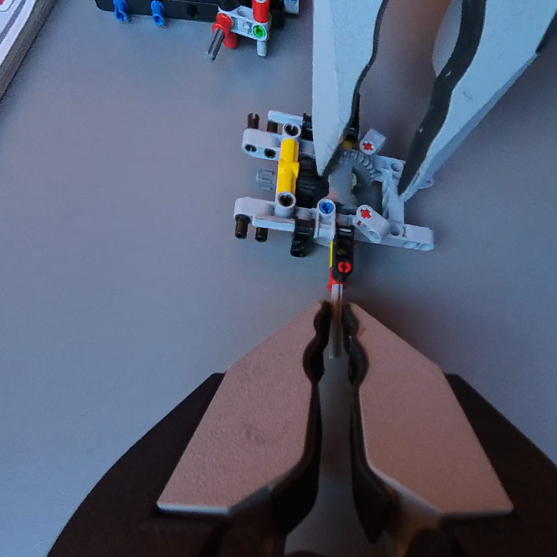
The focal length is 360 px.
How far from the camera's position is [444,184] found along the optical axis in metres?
0.192

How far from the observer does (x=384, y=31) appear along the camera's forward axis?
0.760 feet

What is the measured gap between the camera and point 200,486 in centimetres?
6.5

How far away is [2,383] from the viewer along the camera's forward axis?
13.9cm

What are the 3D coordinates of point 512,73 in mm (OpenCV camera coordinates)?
(81, -68, 126)

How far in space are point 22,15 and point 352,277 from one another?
7.11 inches

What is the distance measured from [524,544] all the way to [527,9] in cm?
14.8

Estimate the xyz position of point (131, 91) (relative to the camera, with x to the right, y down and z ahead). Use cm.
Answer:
(-6.2, -8.1, 19.6)

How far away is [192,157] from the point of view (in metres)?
0.185

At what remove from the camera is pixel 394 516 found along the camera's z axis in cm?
6.0

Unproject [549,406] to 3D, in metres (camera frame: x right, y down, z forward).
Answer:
(0.127, 0.060, 0.145)

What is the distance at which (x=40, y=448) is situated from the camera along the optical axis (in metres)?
0.131

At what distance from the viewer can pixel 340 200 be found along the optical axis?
6.11 inches

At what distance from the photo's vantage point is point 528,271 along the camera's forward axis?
0.174m

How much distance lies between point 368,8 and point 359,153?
5.1 cm

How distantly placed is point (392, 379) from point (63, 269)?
0.438 ft

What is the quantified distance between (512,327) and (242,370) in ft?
0.458
